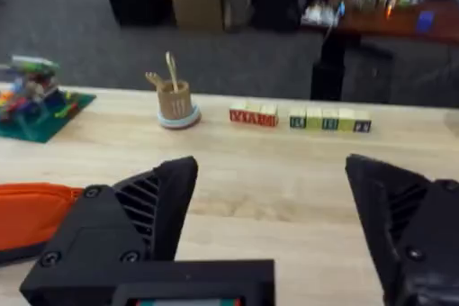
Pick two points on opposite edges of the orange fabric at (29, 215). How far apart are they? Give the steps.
True size: about 7.6 cm
Opposite edges: (28, 184), (30, 245)
Size in the image = sqrt((30 - 28)^2 + (245 - 184)^2) = 61 px
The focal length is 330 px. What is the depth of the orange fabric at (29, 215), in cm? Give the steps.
Distance from the camera = focal length * true size / size in the image = 330 * 7.6 / 61 = 41.1 cm
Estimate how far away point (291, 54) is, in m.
2.827
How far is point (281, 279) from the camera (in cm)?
40.3
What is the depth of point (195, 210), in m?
0.481
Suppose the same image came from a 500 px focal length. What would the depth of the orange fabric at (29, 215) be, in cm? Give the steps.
Distance from the camera = focal length * true size / size in the image = 500 * 7.6 / 61 = 62.3 cm
